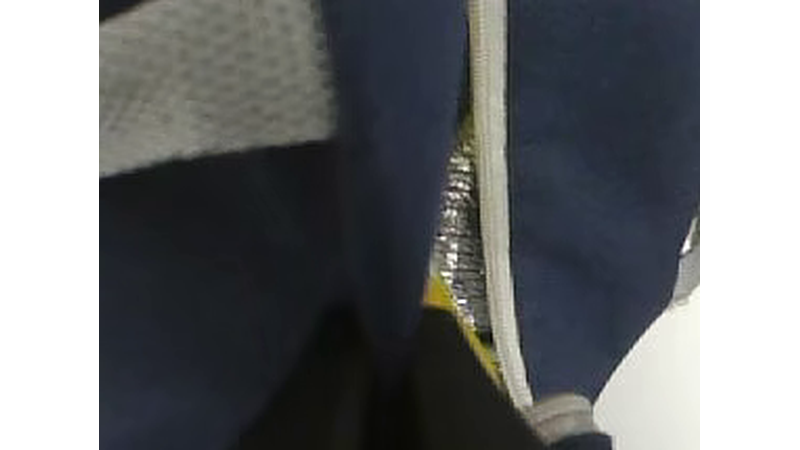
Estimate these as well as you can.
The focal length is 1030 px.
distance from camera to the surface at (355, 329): 0.11 m.
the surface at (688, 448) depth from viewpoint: 0.39 m.
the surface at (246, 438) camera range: 0.09 m.
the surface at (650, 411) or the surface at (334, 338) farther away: The surface at (650, 411).
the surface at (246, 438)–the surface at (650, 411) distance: 0.32 m.
